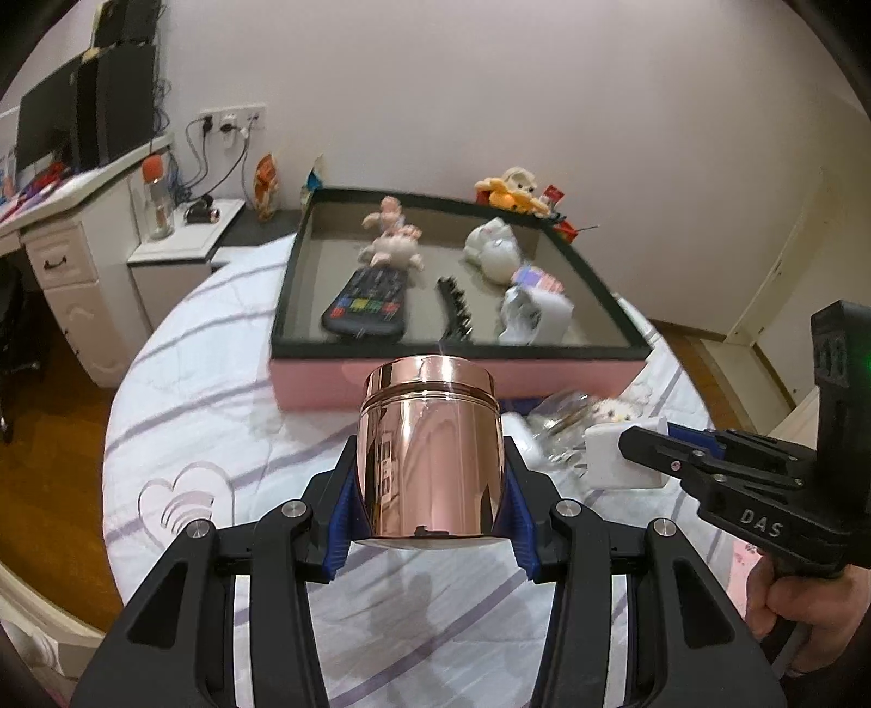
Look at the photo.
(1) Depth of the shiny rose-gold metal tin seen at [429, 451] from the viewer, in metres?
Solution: ~0.081 metres
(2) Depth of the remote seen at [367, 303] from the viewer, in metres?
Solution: ~0.189 metres
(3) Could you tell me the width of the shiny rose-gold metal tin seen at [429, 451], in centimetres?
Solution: ~4.3 centimetres
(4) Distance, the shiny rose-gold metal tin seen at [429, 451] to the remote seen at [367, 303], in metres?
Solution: ~0.126 metres
